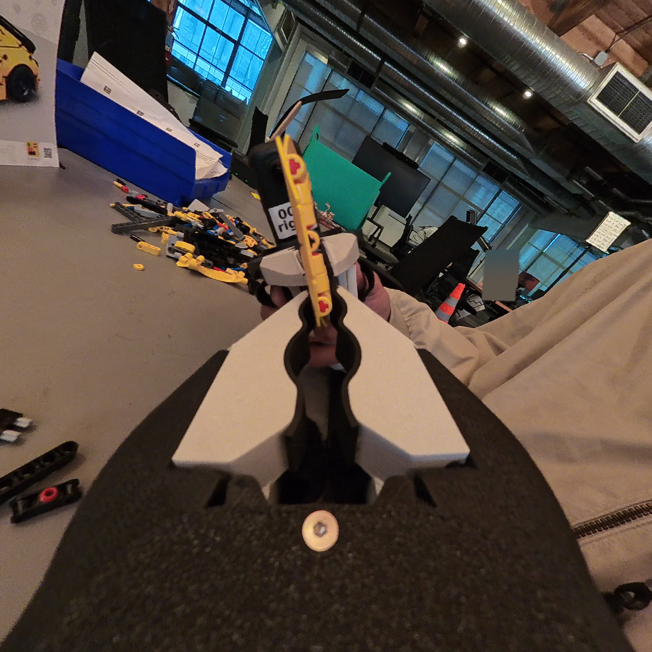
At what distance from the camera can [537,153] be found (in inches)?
170.57

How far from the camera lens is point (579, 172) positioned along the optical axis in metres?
4.39

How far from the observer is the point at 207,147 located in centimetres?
62.3

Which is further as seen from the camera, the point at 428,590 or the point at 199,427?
the point at 199,427

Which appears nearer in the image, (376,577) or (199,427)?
(376,577)

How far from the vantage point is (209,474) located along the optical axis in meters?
0.06

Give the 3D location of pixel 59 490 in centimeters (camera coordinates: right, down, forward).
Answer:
(-12.1, 7.4, 13.9)

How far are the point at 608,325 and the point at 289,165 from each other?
30.7 centimetres

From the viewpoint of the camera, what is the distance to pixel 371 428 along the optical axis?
0.07 meters

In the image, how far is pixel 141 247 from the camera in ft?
1.15

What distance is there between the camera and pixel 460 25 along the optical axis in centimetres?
286.8

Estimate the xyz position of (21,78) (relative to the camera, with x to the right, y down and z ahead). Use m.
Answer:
(-0.337, -0.274, 0.331)

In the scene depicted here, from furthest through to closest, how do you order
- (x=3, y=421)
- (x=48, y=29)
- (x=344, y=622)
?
(x=48, y=29) > (x=3, y=421) > (x=344, y=622)

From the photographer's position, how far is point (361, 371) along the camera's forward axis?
8.8 centimetres

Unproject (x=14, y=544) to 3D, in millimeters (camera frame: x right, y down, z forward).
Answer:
(-126, 88, 124)

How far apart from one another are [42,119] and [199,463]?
52.7cm

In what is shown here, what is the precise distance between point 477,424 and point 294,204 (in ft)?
0.29

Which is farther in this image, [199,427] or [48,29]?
[48,29]

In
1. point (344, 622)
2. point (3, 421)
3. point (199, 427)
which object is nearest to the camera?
point (344, 622)

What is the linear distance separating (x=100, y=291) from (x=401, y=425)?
0.954 ft

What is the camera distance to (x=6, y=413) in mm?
151

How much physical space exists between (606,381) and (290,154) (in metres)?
0.29

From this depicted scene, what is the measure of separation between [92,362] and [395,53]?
572.5 cm
